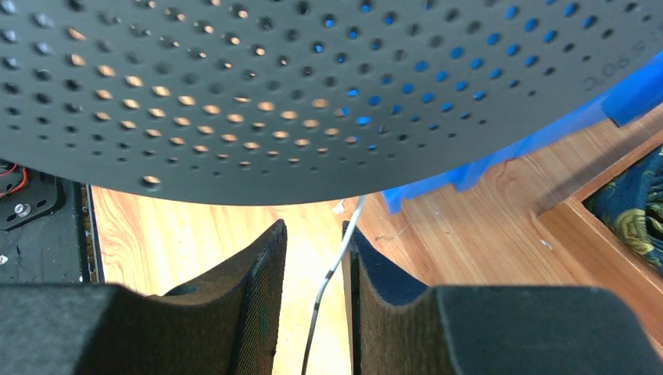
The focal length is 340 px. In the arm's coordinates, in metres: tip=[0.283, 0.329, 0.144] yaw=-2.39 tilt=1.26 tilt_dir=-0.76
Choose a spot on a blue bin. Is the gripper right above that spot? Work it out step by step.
Blue bin: at (632, 98)
Where the gripper would land: (350, 271)
Error right in the image ≈ 0.210 m
Error up in the image ≈ 0.110 m
Image right, in the arm's axes = (cos(yaw), sin(yaw)) = (cos(-2.39), sin(-2.39)) = (-0.731, -0.683)
Image up, in the arm's axes = (-sin(yaw), cos(yaw)) = (0.683, -0.731)
Move = error right × image right + error up × image up = 0.210 × (-0.731, -0.683) + 0.110 × (0.683, -0.731) = (-0.078, -0.224) m
New position = tip + move = (0.283, 0.329) + (-0.078, -0.224) = (0.205, 0.105) m
Distance to move = √((-0.078)² + (-0.224)²) = 0.237 m
Lined up (within 0.02 m)? 0.237 ≥ 0.02, so no
